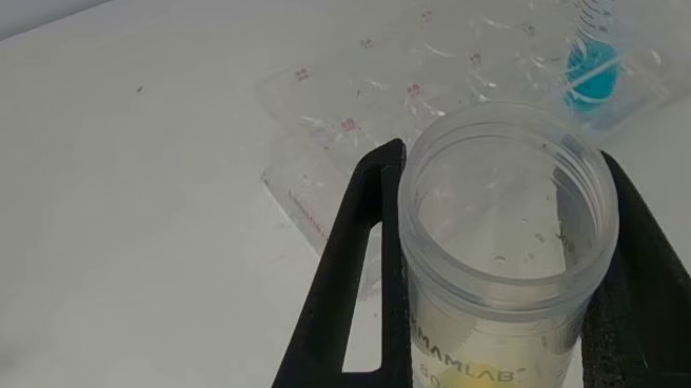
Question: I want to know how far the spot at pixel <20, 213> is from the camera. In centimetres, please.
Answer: 36.5 centimetres from the camera.

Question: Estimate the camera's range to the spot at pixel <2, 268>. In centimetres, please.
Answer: Maybe 34.8 centimetres.

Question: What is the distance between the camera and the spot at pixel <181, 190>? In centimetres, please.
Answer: 37.4 centimetres.

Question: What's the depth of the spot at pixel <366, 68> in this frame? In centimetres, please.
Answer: It's 41.9 centimetres away.

